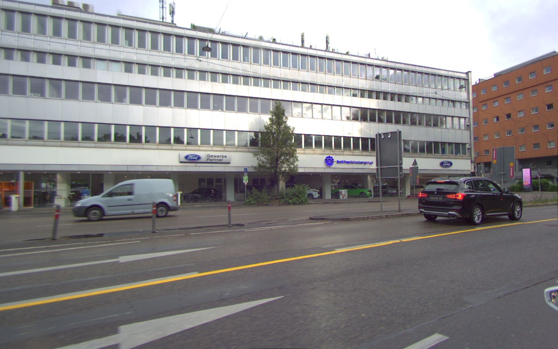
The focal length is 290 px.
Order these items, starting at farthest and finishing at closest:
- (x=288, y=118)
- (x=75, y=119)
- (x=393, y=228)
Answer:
(x=288, y=118)
(x=75, y=119)
(x=393, y=228)

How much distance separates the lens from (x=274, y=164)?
27098mm

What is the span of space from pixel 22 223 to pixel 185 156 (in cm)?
1683

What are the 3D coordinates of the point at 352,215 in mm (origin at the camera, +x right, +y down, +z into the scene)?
(2814, 1488, 11308)

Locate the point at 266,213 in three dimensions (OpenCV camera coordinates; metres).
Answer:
(-0.71, 1.70, 13.73)

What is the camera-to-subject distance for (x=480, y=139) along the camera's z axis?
7659 centimetres

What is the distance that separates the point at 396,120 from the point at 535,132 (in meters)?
51.2

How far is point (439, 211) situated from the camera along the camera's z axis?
981cm

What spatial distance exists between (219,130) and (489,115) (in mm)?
74838

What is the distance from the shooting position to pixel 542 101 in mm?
63588

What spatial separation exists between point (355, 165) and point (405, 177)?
1130 cm

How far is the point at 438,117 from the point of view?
3868 cm

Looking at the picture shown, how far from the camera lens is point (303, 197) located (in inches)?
1085

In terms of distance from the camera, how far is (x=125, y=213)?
1302cm

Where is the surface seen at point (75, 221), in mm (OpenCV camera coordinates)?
(-8356, 1750, 11653)

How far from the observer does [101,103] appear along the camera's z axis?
84.0 ft

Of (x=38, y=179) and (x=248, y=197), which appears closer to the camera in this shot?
(x=248, y=197)

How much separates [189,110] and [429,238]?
2552cm

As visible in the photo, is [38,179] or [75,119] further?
[38,179]

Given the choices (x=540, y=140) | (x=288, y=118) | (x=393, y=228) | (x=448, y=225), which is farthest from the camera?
(x=540, y=140)

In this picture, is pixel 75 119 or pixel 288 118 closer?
pixel 75 119

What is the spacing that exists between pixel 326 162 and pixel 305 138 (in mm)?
4671

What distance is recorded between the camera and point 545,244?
659cm
